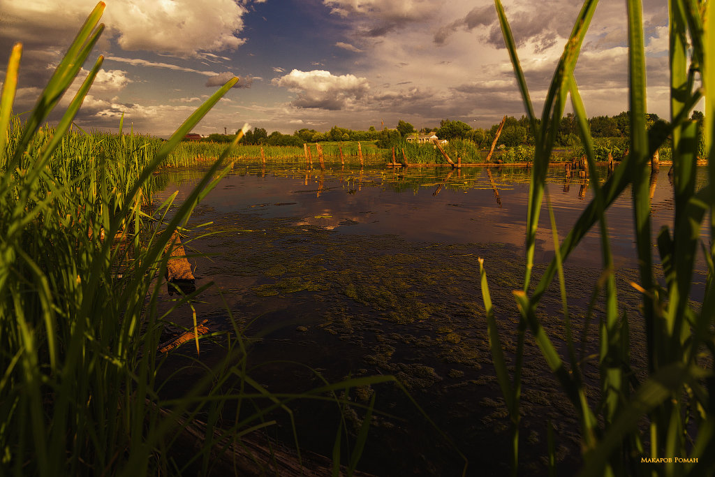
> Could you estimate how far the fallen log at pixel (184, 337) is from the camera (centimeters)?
280.8 cm
